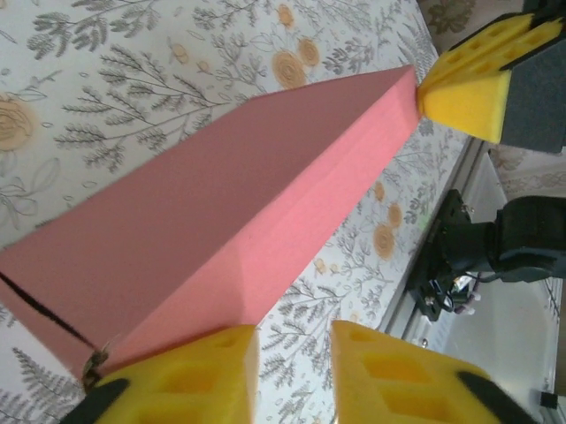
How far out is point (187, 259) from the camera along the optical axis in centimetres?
9.3

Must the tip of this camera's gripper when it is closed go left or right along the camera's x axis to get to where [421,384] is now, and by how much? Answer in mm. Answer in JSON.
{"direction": "right", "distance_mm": 22}

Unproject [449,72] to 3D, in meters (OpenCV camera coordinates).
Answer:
(0.083, -0.071, 0.174)

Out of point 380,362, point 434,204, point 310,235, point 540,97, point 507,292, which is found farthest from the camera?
point 507,292

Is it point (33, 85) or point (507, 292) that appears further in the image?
point (507, 292)

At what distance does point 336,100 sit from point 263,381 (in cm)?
20.2

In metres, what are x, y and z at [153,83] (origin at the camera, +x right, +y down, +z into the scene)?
(-0.087, -0.085, 0.225)

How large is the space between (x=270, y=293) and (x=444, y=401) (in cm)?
6.0

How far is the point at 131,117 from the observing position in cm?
21.3

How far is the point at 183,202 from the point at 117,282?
0.044 meters

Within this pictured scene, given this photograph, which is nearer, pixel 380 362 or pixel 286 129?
pixel 380 362

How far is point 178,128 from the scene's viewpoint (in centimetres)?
23.3

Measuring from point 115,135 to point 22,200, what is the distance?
0.060 metres

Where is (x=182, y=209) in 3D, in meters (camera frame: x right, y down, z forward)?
(-0.037, -0.001, 0.124)

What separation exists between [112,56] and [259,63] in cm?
12.0

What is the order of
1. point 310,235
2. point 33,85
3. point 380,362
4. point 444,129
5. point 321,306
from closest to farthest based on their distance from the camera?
point 380,362 < point 310,235 < point 33,85 < point 321,306 < point 444,129

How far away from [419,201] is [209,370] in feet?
1.386

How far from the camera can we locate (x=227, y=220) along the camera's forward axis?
10.5 cm

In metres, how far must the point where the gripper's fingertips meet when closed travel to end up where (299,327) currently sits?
0.198

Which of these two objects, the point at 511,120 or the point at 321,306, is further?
the point at 321,306

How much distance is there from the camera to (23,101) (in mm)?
176

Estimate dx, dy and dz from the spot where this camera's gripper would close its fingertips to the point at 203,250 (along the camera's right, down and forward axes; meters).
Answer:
(-0.024, -0.024, 0.000)

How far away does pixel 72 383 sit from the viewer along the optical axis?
0.575 ft

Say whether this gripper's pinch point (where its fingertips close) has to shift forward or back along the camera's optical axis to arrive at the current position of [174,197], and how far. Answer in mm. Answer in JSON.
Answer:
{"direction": "forward", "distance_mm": 45}

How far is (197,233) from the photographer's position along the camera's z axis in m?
0.104

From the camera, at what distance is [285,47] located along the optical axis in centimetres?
31.4

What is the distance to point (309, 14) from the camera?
34.3 centimetres
